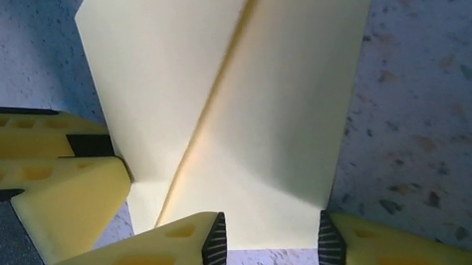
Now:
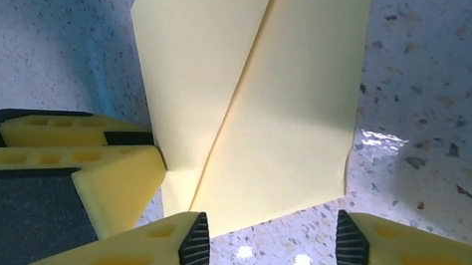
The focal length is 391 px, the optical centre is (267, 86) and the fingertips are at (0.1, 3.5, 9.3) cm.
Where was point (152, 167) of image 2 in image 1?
[117, 181]
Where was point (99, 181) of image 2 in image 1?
[47, 203]
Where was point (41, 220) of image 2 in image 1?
out of view
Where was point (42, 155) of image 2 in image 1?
out of view
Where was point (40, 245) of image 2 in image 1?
out of view
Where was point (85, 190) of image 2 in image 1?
[28, 215]
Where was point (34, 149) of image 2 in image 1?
out of view
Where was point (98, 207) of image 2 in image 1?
[45, 233]
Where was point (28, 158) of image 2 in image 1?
out of view
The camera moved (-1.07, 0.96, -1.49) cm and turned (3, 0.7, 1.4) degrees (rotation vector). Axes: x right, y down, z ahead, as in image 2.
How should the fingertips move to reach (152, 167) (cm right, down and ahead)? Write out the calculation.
Match in image 1: (117, 181)
Lens distortion: small
Corrected for the turn = (117, 181) rotated by (-3, -0.7, -1.4) degrees = (112, 207)
Shift in x = 112 − 152 = -40 px
Pixels from centre = 112 − 267 = -155 px
Depth = (focal length × move right − pixels from centre × move ahead) ÷ shift = (391 × (-1.07) − (-155) × (-1.49)) ÷ (-40) = (-418.37 − 230.95) ÷ (-40) = -649.32 ÷ (-40) = 16.2 cm
Right of the camera = (x − centre x) × depth ÷ focal length = (152 − 267) × 16.2 ÷ 391 = -4.8 cm
Down from the camera = (y − centre y) × depth ÷ focal length = (167 − 86) × 16.2 ÷ 391 = 3.4 cm
From the fingertips = (right, down, depth) − fingertips = (-4.8, 3.4, 16.2) − (0.1, 3.5, 9.3) = (-4.9, -0.1, 6.9) cm
Between the fingers? no
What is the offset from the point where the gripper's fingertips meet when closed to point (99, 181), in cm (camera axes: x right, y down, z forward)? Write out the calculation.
Match in image 1: (47, 203)
Lens distortion: small
Corrected for the turn = (47, 203) rotated by (-3, -0.7, -1.4) degrees = (40, 232)
Shift in x = 40 − 99 = -59 px
Pixels from centre = 40 − 267 = -227 px
Depth = (focal length × move right − pixels from centre × move ahead) ÷ shift = (391 × (-1.07) − (-227) × (-1.49)) ÷ (-59) = (-418.37 − 338.23) ÷ (-59) = -756.6 ÷ (-59) = 12.8 cm
Right of the camera = (x − centre x) × depth ÷ focal length = (99 − 267) × 12.8 ÷ 391 = -5.5 cm
Down from the camera = (y − centre y) × depth ÷ focal length = (181 − 86) × 12.8 ÷ 391 = 3.1 cm
From the fingertips = (right, down, depth) − fingertips = (-5.5, 3.1, 12.8) − (0.1, 3.5, 9.3) = (-5.6, -0.4, 3.5) cm
Between the fingers? no
